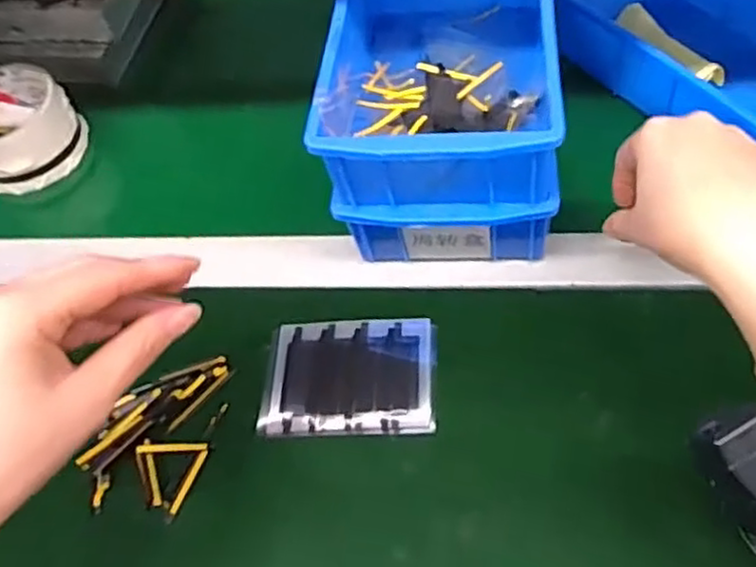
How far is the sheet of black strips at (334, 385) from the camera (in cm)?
41.4
